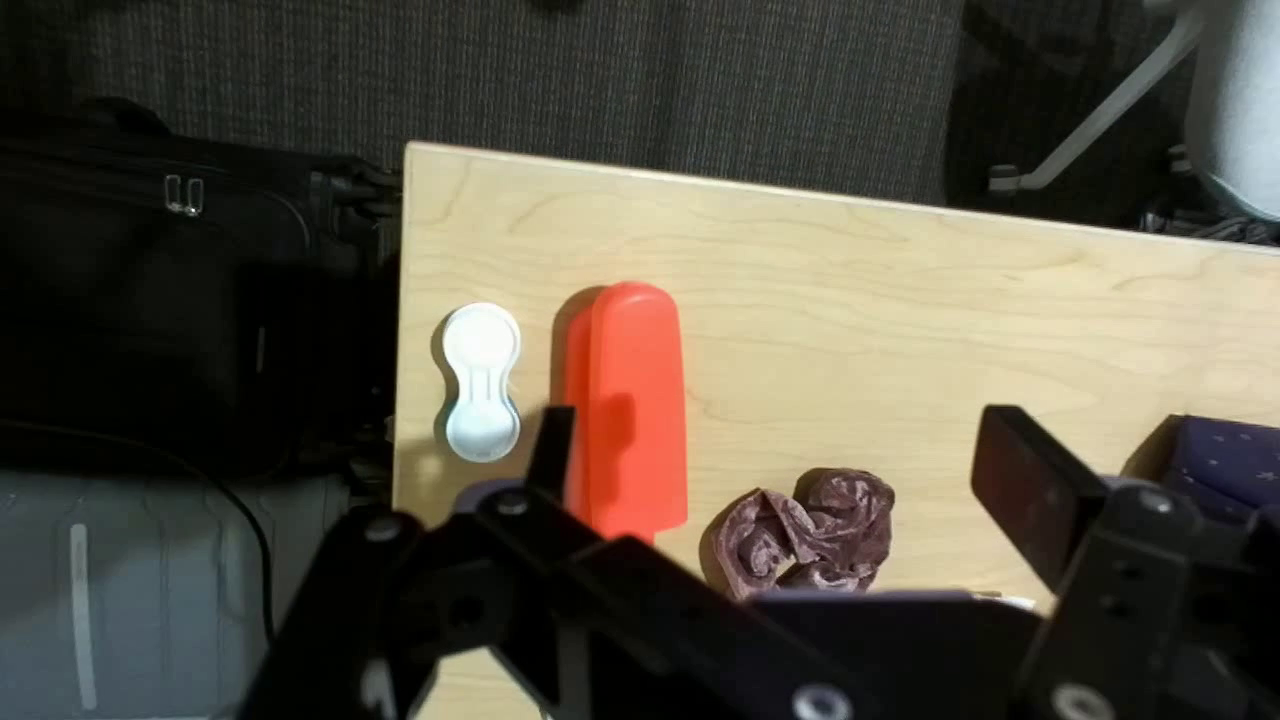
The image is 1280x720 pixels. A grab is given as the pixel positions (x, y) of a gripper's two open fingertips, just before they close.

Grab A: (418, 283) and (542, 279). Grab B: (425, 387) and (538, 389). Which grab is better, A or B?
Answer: B

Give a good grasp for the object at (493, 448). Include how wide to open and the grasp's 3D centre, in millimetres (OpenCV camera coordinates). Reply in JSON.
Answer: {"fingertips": [[421, 378], [540, 375]], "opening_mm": 49, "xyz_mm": [-67, 6, 306]}

